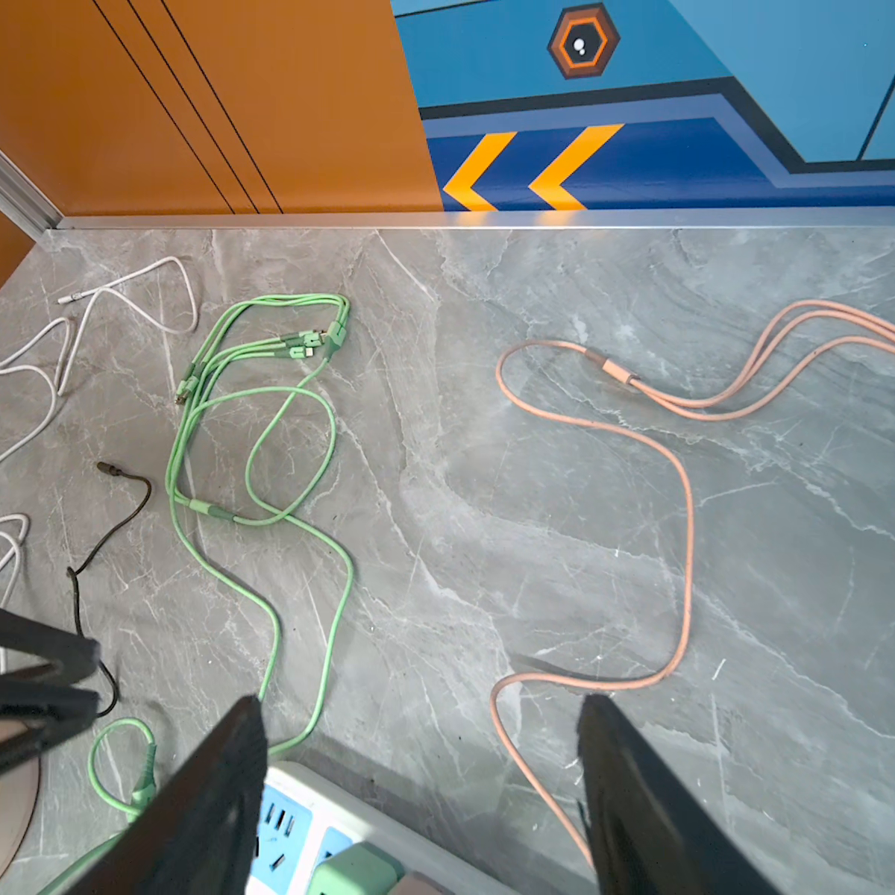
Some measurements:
gripper-frame up/down to the white power strip near (315, 818):
down: 0.184 m
the white power strip near (315, 818) offset from the jaw tips along pointing direction:
0.082 m
the white power strip near (315, 818) sideways correction:
left: 0.055 m
